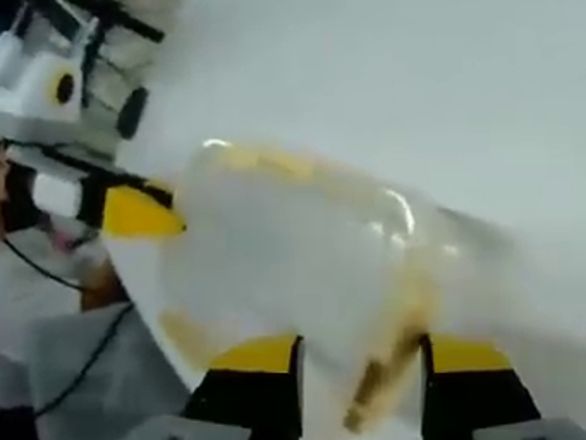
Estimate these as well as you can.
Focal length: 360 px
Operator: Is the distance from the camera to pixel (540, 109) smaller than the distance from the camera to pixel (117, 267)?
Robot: yep
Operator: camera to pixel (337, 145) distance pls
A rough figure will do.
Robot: 24 cm
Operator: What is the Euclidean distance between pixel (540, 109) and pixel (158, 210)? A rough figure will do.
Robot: 22 cm
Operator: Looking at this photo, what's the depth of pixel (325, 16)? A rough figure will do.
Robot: 28 cm
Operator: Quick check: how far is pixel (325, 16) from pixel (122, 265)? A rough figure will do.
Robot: 46 cm
